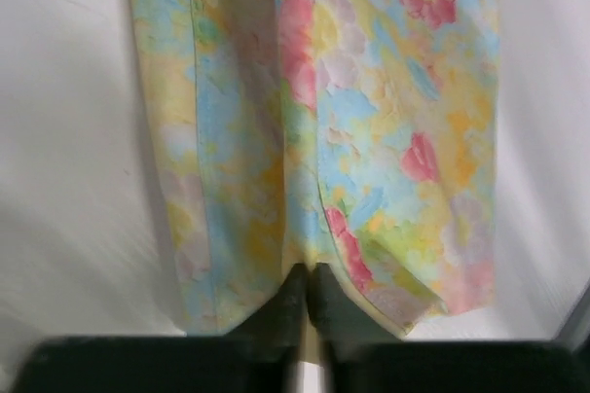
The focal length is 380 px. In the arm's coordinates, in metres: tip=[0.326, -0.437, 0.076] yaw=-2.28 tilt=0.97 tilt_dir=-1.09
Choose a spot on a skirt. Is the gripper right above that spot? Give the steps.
Skirt: pixel (389, 135)
Where the gripper would land: (277, 256)
Error right in the picture ~ 0.073 m
Error up in the picture ~ 0.065 m
Picture right, in the arm's axes = (cos(yaw), sin(yaw)) = (cos(-2.28), sin(-2.28)) = (-0.651, -0.759)
Picture up, in the arm's axes = (-sin(yaw), cos(yaw)) = (0.759, -0.651)
Move = error right * picture right + error up * picture up = 0.073 * (-0.651, -0.759) + 0.065 * (0.759, -0.651) = (0.002, -0.098) m
Target = tip + move = (0.326, -0.437) + (0.002, -0.098) = (0.328, -0.535) m
Length of the move = sqrt(0.002**2 + (-0.098)**2) = 0.098 m
Lined up (within 0.02 m)? 0.098 >= 0.02, so no
